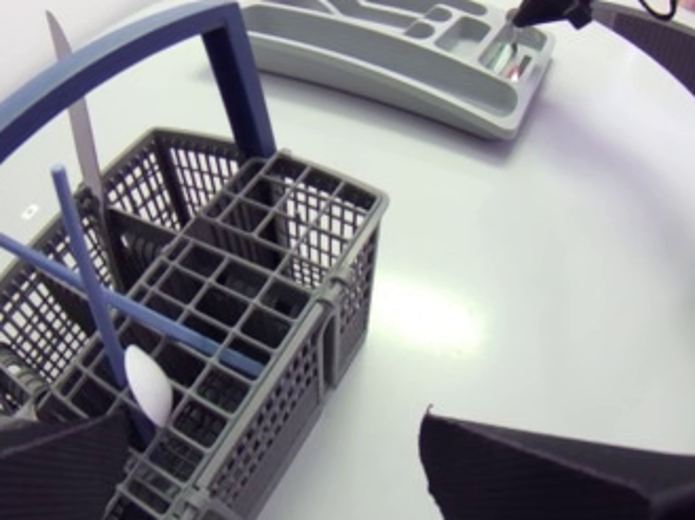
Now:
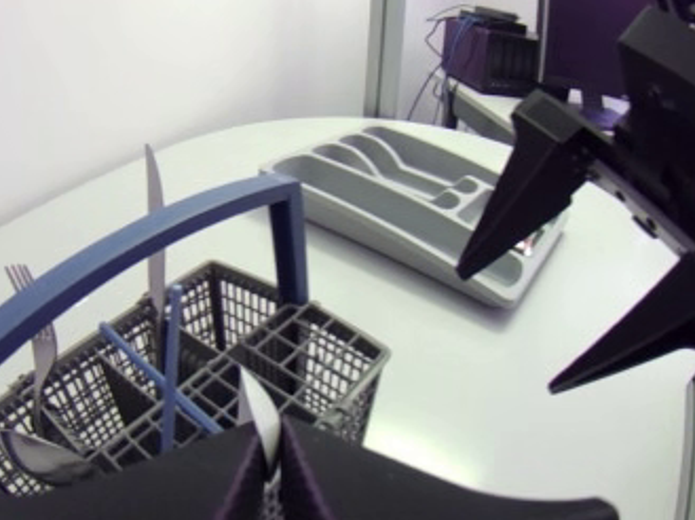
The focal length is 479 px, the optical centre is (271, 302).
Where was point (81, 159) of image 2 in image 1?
[13, 64]
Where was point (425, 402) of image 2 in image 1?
[433, 253]
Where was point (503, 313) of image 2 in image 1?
[504, 146]
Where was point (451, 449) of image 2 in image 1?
[470, 305]
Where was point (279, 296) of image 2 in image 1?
[239, 151]
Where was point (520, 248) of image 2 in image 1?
[509, 74]
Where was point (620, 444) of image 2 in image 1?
[652, 288]
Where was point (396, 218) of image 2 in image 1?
[366, 55]
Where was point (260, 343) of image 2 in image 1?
[225, 212]
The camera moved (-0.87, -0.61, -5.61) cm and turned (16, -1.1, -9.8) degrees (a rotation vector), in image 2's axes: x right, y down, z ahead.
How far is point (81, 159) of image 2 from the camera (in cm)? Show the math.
Same point in image 1: (13, 64)
Lens distortion: too large to triangulate
Depth by eye ≈ 73.2 cm
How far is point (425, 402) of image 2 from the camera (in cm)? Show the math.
Same point in image 1: (433, 253)
Lens distortion: too large to triangulate
Depth by eye ≈ 38.6 cm
